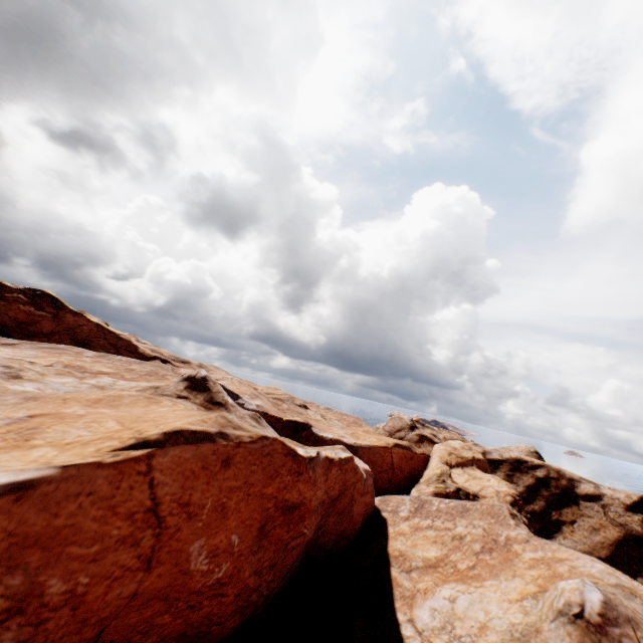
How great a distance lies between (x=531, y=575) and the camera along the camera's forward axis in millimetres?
15844

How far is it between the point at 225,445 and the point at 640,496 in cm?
4718

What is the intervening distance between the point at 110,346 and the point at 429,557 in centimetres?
4887

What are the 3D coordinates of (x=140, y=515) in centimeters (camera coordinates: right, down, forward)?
(-450, 482, 797)

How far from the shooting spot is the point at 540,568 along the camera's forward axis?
53.0 feet

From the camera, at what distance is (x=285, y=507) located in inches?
520

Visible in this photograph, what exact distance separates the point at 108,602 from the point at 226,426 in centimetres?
497

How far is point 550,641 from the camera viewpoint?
39.2 ft

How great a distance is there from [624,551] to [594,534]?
8.02ft

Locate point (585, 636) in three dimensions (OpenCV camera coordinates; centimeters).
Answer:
(935, 1117, 1140)

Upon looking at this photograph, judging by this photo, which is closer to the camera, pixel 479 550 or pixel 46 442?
pixel 46 442

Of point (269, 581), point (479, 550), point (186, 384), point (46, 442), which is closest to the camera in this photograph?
point (46, 442)

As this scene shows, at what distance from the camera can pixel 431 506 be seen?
22938 mm

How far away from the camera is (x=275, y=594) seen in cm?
1523

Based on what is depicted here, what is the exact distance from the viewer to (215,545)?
992 centimetres

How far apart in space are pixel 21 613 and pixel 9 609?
27cm

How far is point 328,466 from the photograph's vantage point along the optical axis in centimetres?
1661

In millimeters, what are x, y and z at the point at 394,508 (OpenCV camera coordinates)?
(5345, 13751, 23594)

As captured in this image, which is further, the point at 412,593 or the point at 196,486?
the point at 412,593

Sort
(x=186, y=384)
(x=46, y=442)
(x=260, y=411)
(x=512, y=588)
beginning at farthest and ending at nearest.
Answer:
(x=260, y=411) > (x=186, y=384) > (x=512, y=588) > (x=46, y=442)

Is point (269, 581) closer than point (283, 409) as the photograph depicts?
Yes

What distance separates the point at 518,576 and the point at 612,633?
521cm

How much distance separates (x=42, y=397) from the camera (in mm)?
12047
